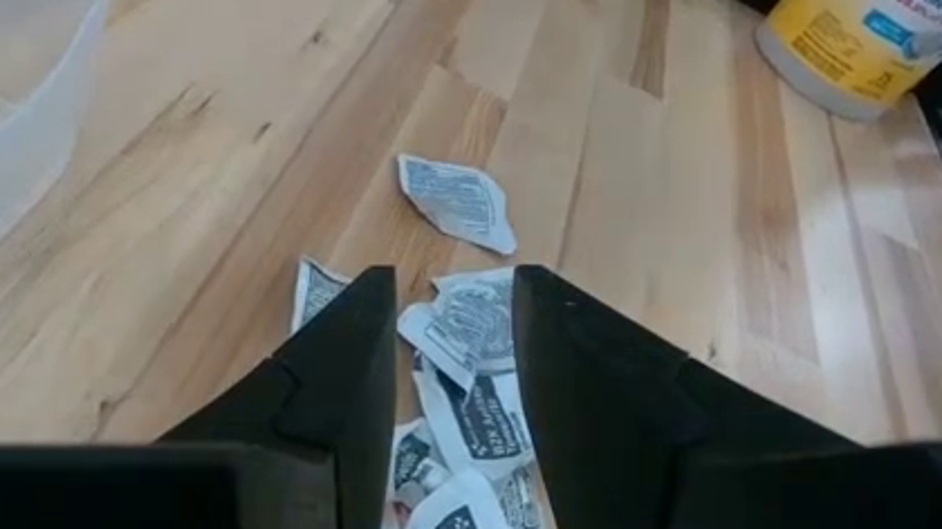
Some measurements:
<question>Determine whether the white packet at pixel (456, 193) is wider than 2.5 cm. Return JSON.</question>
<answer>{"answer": true}</answer>
